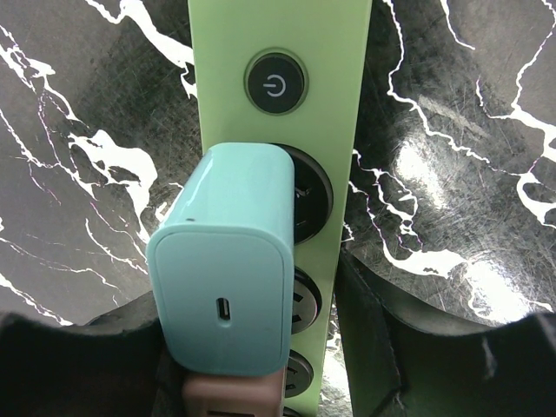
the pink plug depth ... 6 cm
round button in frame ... Yep
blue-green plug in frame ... Yep
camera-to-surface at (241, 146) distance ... 10 cm
